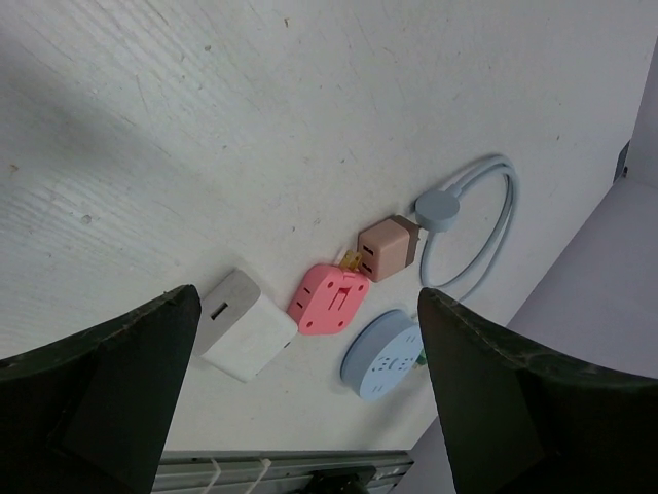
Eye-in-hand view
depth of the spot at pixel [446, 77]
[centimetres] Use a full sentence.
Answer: In this image, the depth of the spot at pixel [446, 77] is roughly 29.4 centimetres.
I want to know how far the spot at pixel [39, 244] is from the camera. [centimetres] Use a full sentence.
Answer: Seen from the camera, the spot at pixel [39, 244] lies at a depth of 17.3 centimetres.
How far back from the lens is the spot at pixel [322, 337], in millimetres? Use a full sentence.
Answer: The distance from the camera to the spot at pixel [322, 337] is 364 millimetres.
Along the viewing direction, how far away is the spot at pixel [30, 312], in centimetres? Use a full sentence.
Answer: Measured from the camera, the spot at pixel [30, 312] is 18.5 centimetres away.
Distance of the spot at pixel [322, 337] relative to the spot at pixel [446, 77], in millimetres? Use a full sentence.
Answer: The direct distance between the spot at pixel [446, 77] and the spot at pixel [322, 337] works out to 234 millimetres.
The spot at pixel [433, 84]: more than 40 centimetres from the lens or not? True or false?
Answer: False
